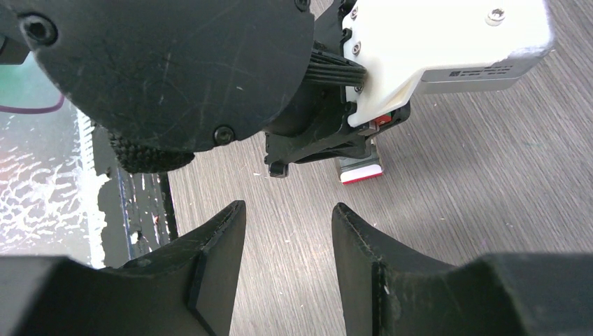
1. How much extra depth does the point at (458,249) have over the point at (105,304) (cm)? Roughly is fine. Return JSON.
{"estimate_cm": 20}
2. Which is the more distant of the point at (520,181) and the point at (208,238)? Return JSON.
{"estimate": "point at (520,181)"}
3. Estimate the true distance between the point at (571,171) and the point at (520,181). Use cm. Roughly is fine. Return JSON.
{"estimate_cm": 3}
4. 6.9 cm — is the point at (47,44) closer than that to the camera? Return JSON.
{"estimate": true}
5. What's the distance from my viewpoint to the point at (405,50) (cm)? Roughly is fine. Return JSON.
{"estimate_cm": 11}
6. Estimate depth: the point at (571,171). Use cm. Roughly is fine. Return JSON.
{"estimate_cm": 23}
